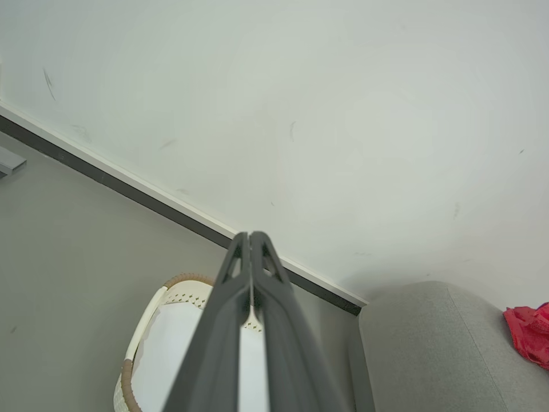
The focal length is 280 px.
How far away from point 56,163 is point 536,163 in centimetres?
106.3

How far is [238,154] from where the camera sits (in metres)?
0.618

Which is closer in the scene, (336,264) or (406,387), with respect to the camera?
(406,387)

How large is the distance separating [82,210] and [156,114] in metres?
0.271

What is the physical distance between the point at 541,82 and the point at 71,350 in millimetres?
930

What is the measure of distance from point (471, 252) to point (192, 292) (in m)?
0.712

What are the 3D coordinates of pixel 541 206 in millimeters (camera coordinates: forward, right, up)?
(678, 608, -2)

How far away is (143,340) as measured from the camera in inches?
14.00

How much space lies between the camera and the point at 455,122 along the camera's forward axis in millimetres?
576

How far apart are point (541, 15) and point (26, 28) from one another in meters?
0.901

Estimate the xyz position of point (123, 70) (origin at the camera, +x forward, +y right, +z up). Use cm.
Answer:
(52.1, -29.4, 26.5)

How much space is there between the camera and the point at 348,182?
65.4 centimetres

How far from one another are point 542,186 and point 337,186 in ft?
1.453

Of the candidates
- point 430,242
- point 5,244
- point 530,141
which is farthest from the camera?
point 430,242

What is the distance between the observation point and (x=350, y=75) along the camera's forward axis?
53.2 centimetres

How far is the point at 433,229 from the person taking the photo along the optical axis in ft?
2.376

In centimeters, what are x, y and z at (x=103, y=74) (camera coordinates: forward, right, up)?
(52.4, -33.8, 26.3)

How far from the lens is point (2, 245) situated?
43.3 centimetres

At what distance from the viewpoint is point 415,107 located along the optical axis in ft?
1.843

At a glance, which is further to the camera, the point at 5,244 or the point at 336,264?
the point at 336,264

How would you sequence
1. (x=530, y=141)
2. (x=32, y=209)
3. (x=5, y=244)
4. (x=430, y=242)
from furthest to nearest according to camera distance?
(x=430, y=242) > (x=530, y=141) > (x=32, y=209) > (x=5, y=244)

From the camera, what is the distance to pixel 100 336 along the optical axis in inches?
17.19

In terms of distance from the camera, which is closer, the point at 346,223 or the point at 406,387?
the point at 406,387
